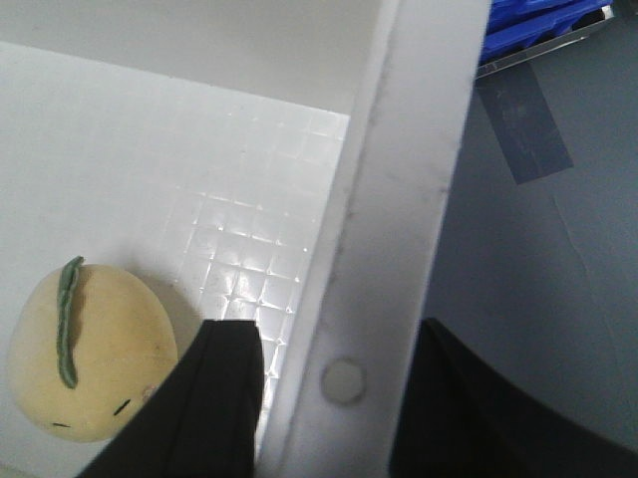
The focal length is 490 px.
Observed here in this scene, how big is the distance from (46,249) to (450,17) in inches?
12.15

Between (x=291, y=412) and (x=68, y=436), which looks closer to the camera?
(x=291, y=412)

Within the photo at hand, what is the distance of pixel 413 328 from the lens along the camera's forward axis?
2.91 inches

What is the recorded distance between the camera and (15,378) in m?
0.247

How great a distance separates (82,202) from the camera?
1.065ft

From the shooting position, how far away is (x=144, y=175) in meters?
0.322

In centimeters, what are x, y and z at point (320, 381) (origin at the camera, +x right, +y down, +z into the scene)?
(0.0, 2.3, 7.1)

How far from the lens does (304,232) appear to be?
299mm

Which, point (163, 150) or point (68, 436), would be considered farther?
point (163, 150)

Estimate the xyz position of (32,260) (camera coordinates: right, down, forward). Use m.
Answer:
(-0.182, 0.023, 0.319)

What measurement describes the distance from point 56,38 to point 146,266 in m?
0.160

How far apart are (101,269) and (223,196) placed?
0.084m

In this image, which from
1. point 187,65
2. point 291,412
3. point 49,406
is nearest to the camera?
point 291,412

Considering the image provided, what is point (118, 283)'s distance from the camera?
0.838 ft

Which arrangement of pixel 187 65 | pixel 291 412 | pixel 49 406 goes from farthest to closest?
pixel 187 65
pixel 49 406
pixel 291 412

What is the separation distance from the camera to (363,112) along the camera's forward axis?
82 millimetres

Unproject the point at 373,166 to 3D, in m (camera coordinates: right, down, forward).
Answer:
(0.009, -0.009, 0.081)

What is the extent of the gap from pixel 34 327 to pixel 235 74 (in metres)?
0.175

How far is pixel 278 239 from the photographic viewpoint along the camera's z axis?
0.301m

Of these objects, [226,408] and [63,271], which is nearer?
[226,408]

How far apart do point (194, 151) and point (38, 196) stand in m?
0.110

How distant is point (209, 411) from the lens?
75 millimetres

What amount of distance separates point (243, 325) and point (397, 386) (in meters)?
0.042
